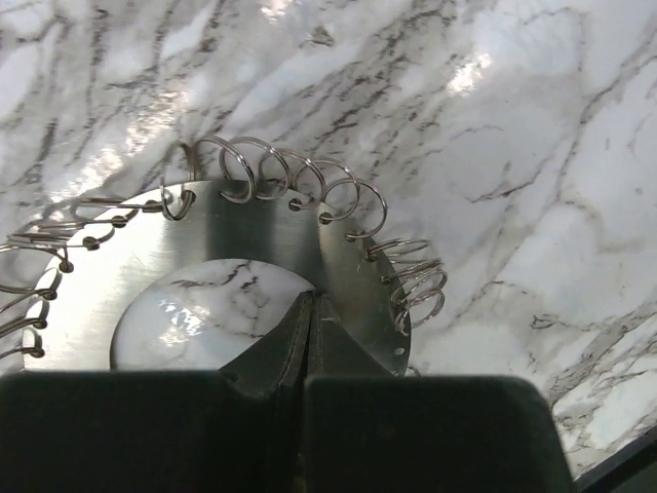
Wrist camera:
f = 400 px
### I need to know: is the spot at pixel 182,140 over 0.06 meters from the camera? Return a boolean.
True

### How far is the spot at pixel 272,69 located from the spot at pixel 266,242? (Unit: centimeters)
5.5 centimeters.

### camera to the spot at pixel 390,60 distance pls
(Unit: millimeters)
126 millimeters.

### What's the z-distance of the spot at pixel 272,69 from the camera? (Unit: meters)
0.120 meters.

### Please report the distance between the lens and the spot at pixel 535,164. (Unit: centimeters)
15.0 centimeters.

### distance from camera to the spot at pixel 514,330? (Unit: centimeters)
18.0 centimeters.

